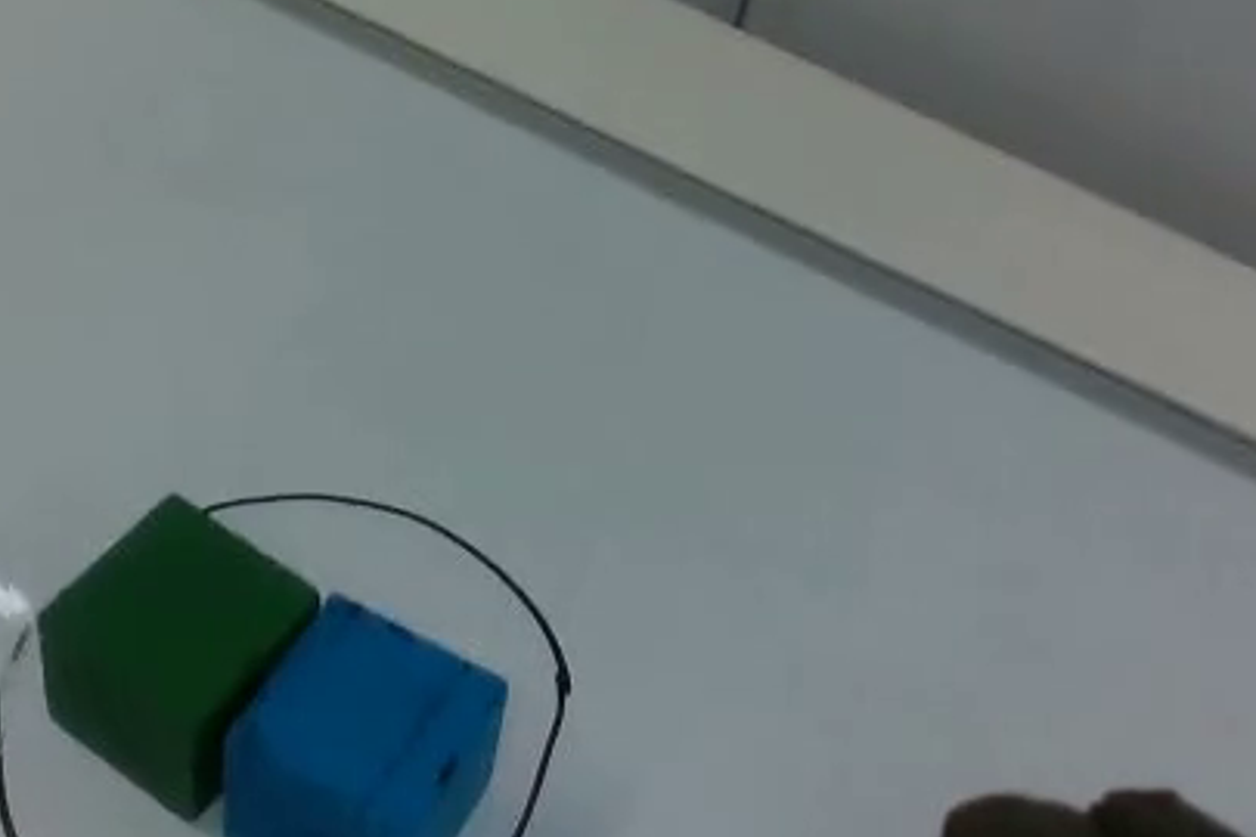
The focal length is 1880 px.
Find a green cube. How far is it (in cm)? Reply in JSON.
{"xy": [159, 643], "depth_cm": 44.5}
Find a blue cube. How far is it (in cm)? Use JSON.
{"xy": [361, 754], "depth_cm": 42.8}
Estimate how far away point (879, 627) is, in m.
0.52
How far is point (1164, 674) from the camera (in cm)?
52.1
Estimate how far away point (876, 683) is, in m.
0.51
